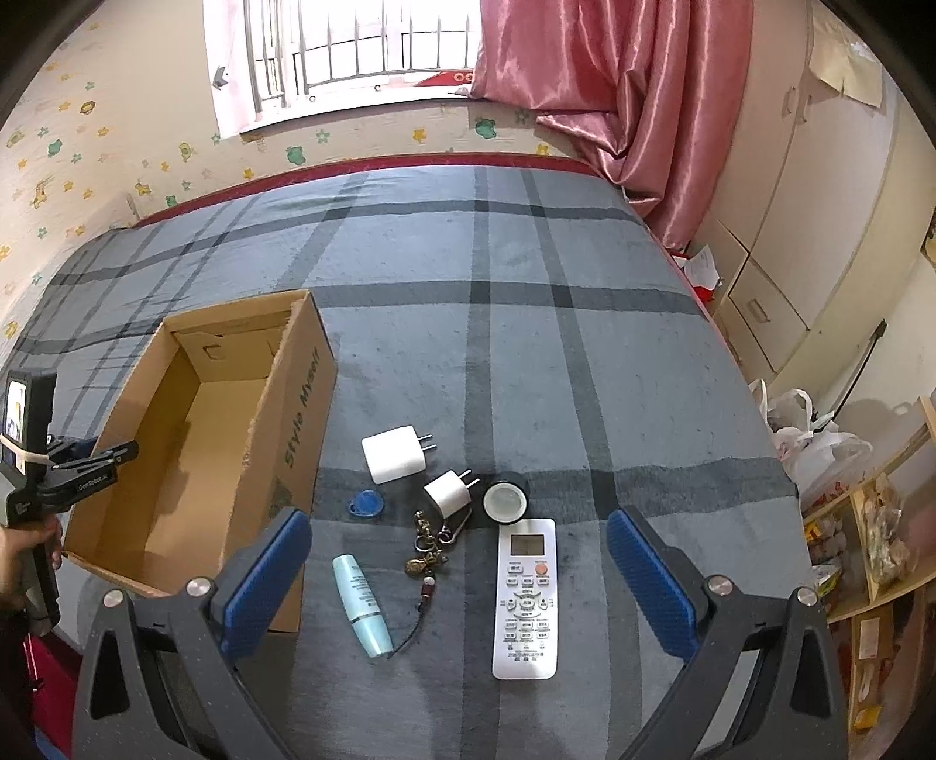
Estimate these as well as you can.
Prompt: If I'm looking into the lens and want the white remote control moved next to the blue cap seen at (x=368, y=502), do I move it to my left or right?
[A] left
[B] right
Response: B

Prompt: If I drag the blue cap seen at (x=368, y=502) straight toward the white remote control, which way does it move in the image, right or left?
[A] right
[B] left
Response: A

